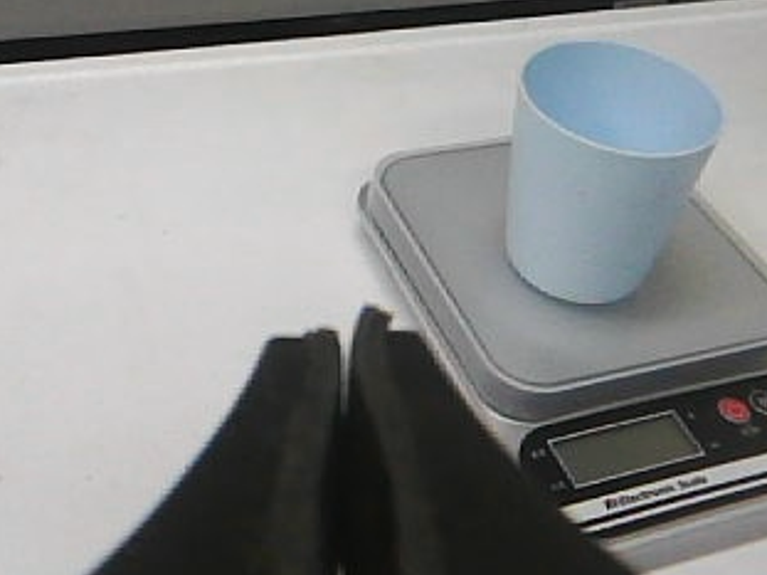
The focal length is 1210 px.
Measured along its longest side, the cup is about 10 cm.
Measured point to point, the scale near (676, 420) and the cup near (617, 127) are 11 cm apart.
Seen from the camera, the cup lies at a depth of 48 cm.
